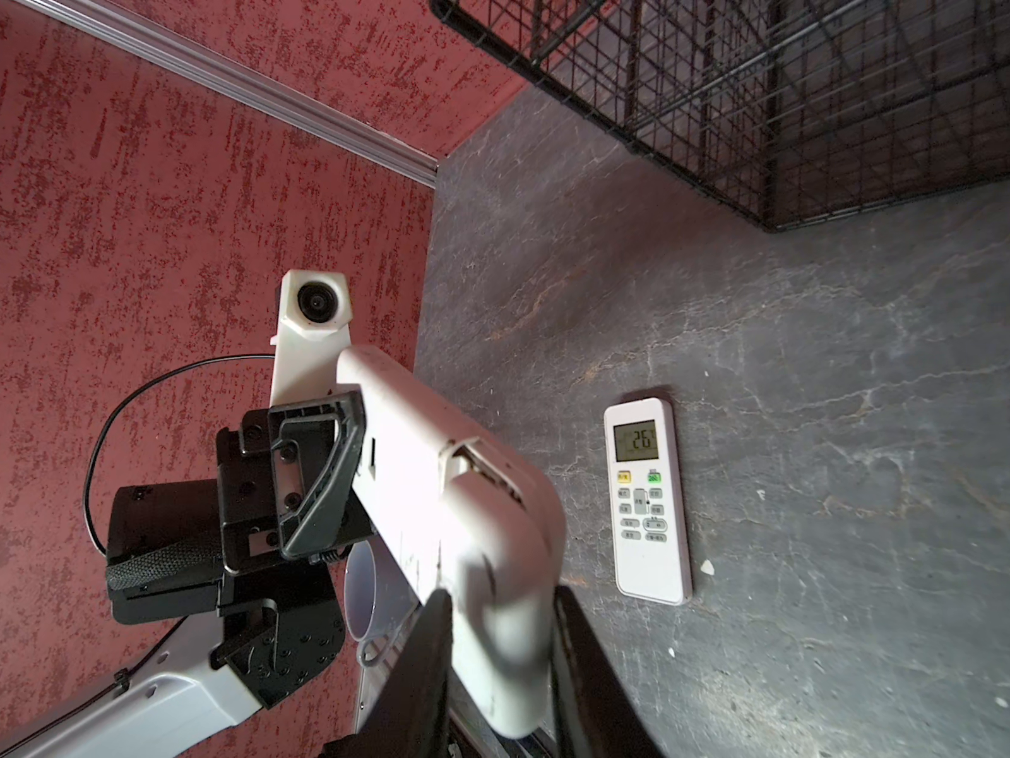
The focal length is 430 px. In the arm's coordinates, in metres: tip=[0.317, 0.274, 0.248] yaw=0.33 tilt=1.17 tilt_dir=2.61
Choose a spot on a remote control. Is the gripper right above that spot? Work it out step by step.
Remote control: at (649, 518)
Spot straight below the gripper: (489, 612)
Gap right in the picture ≈ -0.116 m (as if seen from straight overhead; perspective puts the point's pixel right of the landing spot)
Gap up in the picture ≈ 0.016 m
Picture right, in the arm's axes = (cos(yaw), sin(yaw)) = (cos(0.33), sin(0.33)) = (0.946, 0.324)
Picture up, in the arm's axes = (-sin(yaw), cos(yaw)) = (-0.324, 0.946)
Move = gap right * picture right + gap up * picture up = -0.116 * (0.946, 0.324) + 0.016 * (-0.324, 0.946) = (-0.115, -0.022) m
Target = tip + move = (0.317, 0.274) + (-0.115, -0.022) = (0.202, 0.252) m
Length of the move = sqrt((-0.115)^2 + (-0.022)^2) = 0.117 m
Lined up (within 0.02 m)? 0.117 >= 0.02, so no
